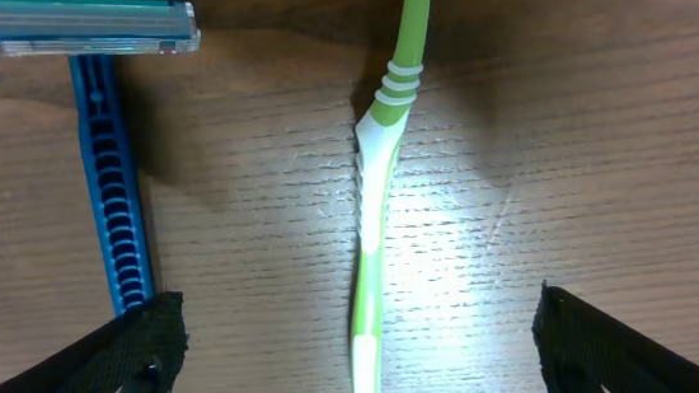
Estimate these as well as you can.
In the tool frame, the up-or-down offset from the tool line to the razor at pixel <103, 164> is 0.027 m up.
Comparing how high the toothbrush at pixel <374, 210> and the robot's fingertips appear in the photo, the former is higher.
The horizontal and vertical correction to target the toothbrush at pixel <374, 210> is 0.007 m to the right and 0.013 m up.
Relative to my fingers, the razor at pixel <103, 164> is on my left.
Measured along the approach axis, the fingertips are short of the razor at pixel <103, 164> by 0.021 m.
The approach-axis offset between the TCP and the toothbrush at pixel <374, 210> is 0.024 m.
